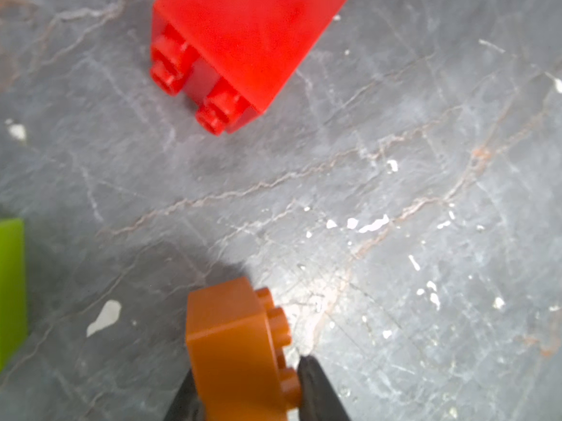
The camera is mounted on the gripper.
What horizontal-and-vertical displacement aligns the gripper with the small red studded plastic brick at pixel (244, 10) (cm)?
=> Move 0.2 cm left and 9.1 cm up to align with the small red studded plastic brick at pixel (244, 10).
Along the approach vector, what's the offset from the TCP to the small red studded plastic brick at pixel (244, 10) (cm)?
=> 2.1 cm in the pointing direction.
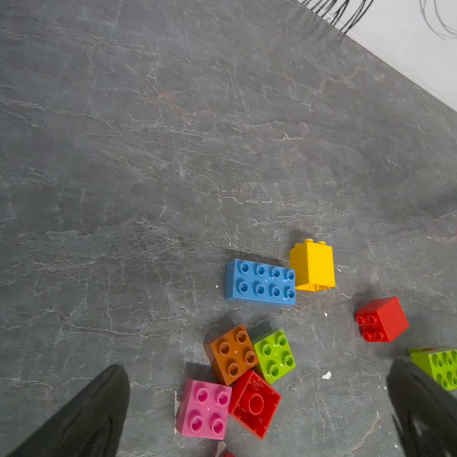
Along the approach vector, what's the offset from the TCP to the lime green brick at pixel (276, 361) (cm)?
=> 10.0 cm in the pointing direction.
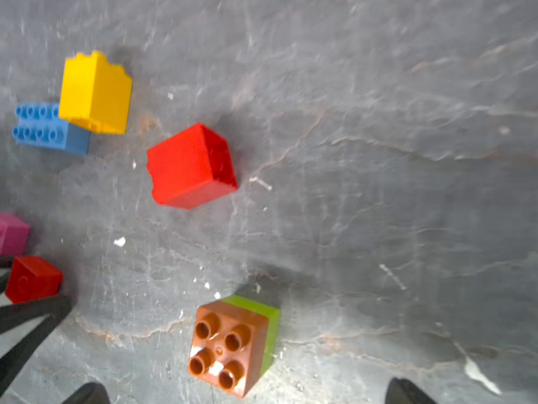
Along the approach vector, what's the offset from the TCP to the long lime green brick at pixel (254, 307) (cm)?
=> 6.3 cm in the pointing direction.
